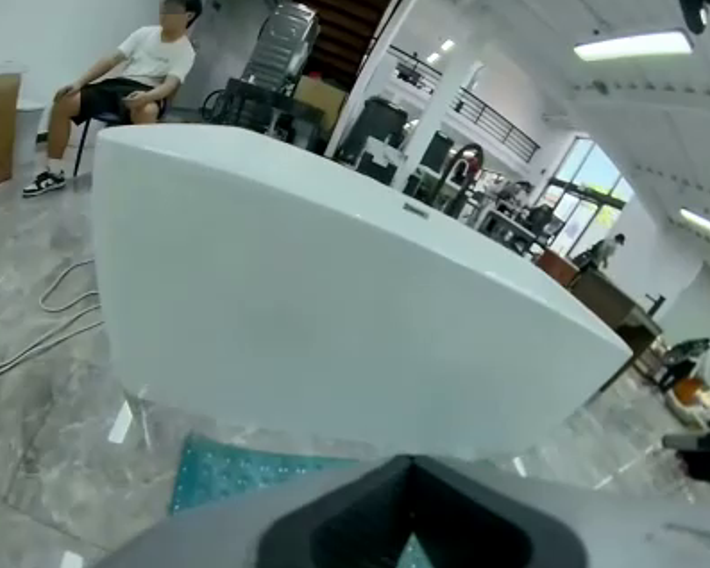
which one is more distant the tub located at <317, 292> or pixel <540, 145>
pixel <540, 145>
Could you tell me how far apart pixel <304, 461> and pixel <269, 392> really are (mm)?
228mm
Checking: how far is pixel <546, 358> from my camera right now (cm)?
62.3cm
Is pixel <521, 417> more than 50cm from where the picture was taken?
yes
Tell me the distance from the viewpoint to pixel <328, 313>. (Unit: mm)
529mm
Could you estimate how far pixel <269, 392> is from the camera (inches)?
24.7in
